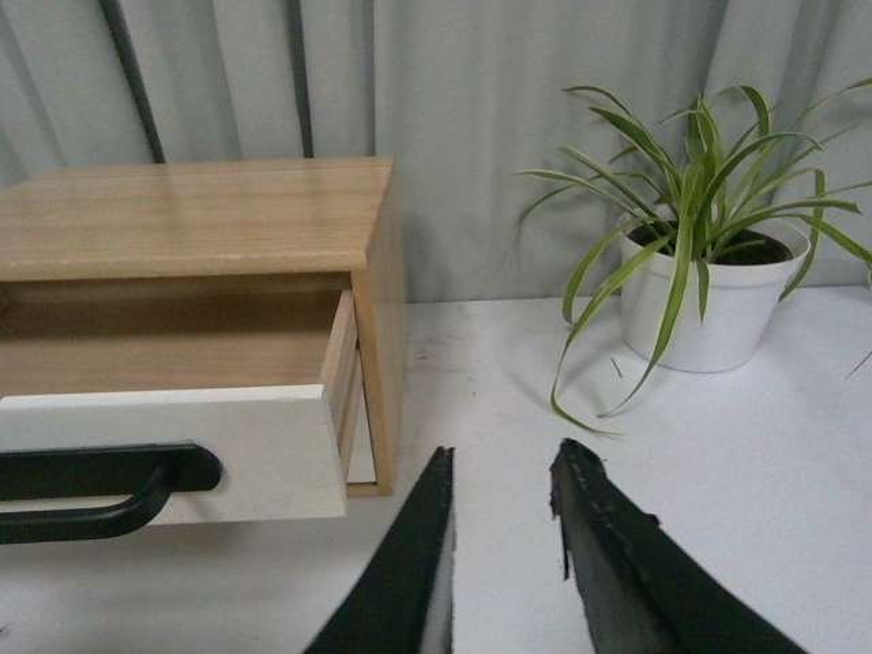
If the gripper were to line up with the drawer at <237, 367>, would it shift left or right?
left
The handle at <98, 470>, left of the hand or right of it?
left
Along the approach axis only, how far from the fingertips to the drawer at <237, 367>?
23.4 cm
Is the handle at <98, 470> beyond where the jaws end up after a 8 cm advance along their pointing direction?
yes
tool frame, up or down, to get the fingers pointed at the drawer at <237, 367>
down
